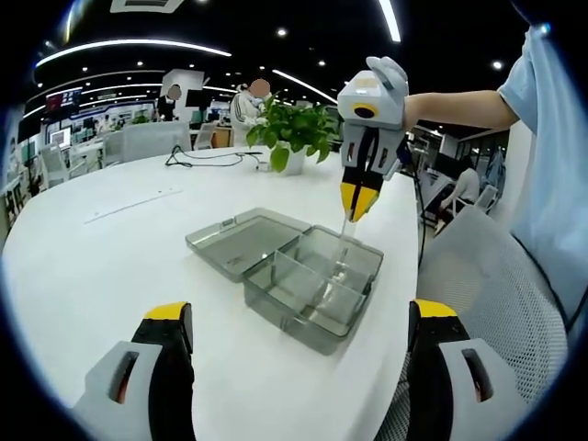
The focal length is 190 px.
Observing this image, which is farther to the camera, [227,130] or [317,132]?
[227,130]

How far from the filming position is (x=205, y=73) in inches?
152.06

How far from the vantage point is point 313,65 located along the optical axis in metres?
3.60

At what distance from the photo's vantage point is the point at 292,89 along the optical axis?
4629 mm

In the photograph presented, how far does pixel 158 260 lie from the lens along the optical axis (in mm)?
218

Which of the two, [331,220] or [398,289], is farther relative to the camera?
[331,220]

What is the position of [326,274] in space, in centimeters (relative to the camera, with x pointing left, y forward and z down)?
(-4.0, 26.5, 7.8)

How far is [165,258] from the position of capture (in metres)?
0.23

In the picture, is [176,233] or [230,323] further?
[176,233]

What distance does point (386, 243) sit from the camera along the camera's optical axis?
37.3cm

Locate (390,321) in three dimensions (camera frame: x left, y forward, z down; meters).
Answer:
(-0.114, 0.198, 0.127)

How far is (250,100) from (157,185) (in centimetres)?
124.4

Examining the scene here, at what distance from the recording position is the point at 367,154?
8.99 inches

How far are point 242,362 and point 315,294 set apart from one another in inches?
4.70

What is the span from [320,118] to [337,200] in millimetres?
328

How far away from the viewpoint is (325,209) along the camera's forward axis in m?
0.48

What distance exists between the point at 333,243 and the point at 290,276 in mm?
99

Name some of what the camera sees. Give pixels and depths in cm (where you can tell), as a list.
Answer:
- box (313,277): 19.6 cm
- thin clear divider (343,246)
